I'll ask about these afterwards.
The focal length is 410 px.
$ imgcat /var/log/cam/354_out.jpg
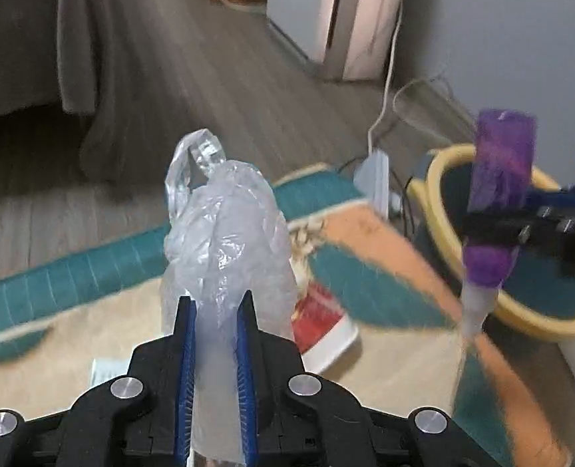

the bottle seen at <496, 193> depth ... 18cm.
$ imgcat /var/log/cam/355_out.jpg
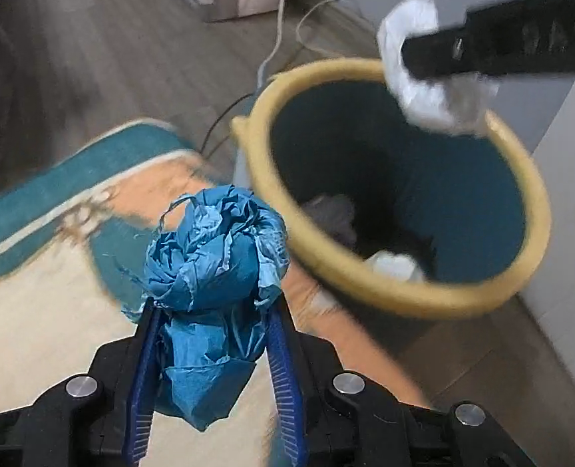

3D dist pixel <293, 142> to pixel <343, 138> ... 7cm.
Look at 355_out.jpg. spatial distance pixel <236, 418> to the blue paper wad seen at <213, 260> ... 15cm.
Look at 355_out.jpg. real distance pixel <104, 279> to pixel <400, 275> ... 29cm.
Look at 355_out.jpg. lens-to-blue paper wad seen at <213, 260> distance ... 10cm.
